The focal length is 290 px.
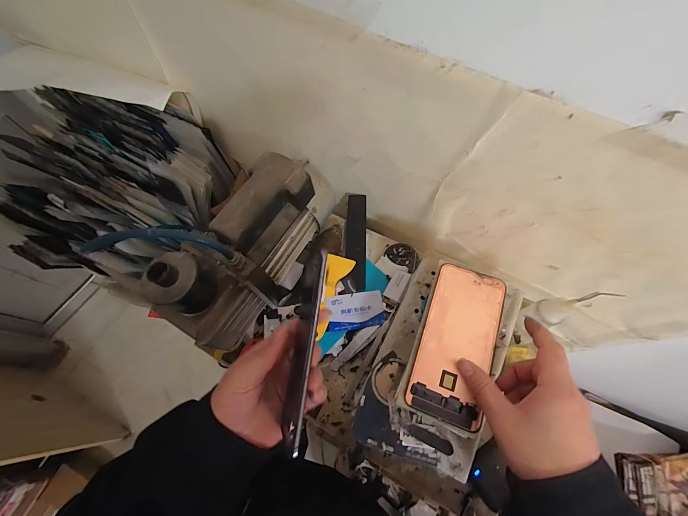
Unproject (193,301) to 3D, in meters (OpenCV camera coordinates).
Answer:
(-0.192, 0.055, 0.374)

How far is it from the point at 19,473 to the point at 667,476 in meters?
1.89

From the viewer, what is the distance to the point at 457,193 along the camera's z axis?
0.43 m

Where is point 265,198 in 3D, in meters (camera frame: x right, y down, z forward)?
(-0.093, -0.070, 0.346)

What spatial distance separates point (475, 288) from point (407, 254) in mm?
170

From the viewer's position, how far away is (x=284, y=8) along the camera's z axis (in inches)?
13.37

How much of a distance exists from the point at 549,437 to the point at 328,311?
0.29 metres

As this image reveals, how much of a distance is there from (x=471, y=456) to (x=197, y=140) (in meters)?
0.68

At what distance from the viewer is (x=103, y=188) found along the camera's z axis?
666mm

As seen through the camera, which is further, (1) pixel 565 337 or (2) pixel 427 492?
(1) pixel 565 337

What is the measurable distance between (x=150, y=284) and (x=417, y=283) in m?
0.31

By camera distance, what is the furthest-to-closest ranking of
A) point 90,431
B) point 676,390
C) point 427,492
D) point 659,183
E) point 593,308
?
point 90,431 > point 676,390 > point 593,308 > point 427,492 > point 659,183

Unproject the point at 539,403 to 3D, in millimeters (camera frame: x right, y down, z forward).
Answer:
(156, 116, 235)

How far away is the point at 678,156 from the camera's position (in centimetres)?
26.7

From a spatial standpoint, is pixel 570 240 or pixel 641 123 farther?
pixel 570 240

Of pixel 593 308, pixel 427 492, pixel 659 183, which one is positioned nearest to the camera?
pixel 659 183

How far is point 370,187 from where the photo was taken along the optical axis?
0.53 m

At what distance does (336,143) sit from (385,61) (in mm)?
159

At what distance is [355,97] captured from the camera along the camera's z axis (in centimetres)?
38.4

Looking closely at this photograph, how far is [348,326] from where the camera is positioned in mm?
436

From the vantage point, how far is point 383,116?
1.276 feet

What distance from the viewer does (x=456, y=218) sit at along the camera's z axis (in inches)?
18.72

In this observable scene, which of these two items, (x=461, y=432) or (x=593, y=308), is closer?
(x=461, y=432)
